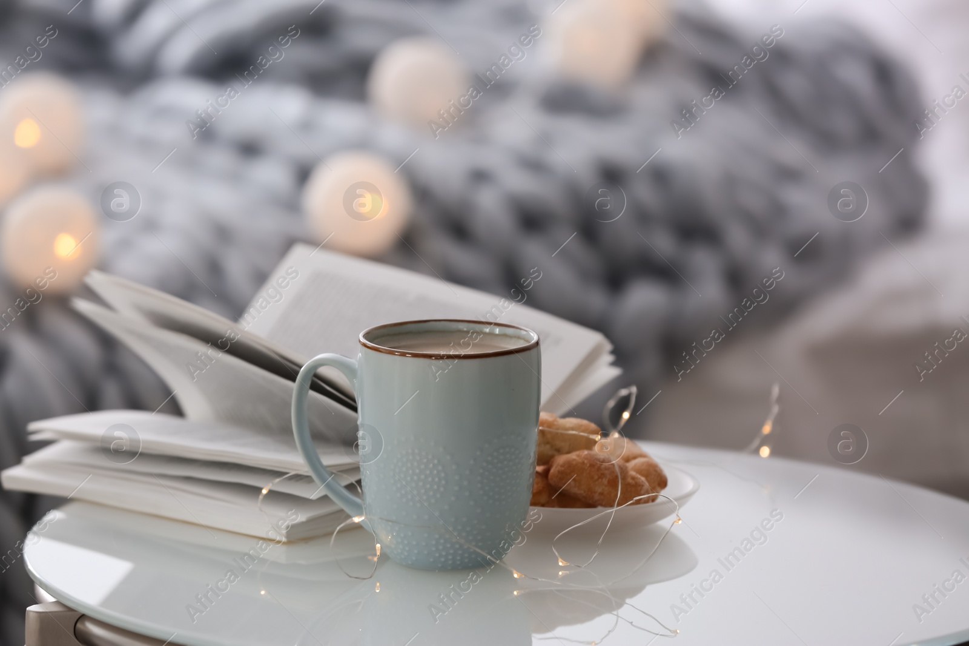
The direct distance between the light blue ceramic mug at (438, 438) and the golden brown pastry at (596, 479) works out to 10.0 cm.
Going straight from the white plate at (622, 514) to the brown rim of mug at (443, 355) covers 13.3 cm.
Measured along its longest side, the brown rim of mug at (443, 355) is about 8.3 cm.
